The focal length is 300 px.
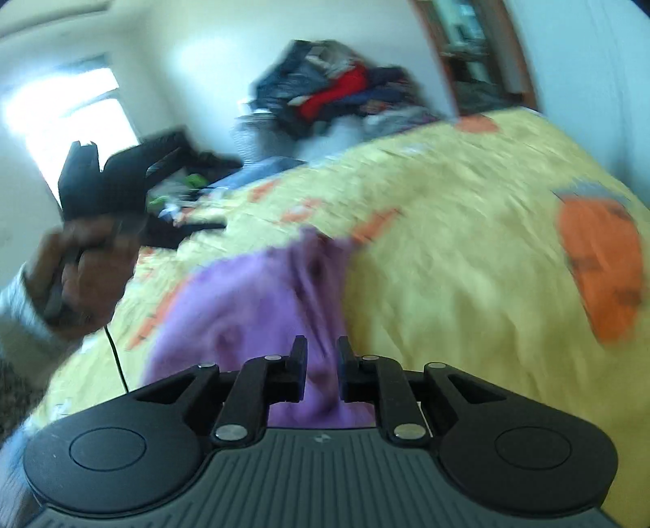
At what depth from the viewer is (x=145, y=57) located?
92.99 inches

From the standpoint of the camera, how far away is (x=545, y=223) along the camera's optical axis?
0.749 ft

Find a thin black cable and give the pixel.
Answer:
[115,357]

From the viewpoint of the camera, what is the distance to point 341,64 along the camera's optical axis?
1.708 meters

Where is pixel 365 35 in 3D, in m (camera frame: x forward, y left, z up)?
(1.807, -0.333, 1.845)

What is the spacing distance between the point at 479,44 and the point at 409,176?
3.940m

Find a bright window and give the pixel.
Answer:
(68, 121)

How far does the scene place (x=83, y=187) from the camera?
0.195m

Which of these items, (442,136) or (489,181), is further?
(442,136)

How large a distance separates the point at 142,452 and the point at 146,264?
0.874 meters

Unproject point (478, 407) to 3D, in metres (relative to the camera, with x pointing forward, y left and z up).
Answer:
(0.061, -0.037, -0.032)

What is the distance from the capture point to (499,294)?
200 mm

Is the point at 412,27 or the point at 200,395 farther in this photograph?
the point at 412,27

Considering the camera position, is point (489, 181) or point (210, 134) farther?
point (210, 134)

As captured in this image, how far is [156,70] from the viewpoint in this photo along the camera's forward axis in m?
2.452

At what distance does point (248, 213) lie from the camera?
69.7cm

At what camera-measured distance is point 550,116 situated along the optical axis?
0.881 metres

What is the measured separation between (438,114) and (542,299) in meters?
2.344

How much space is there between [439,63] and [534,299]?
2.409 m
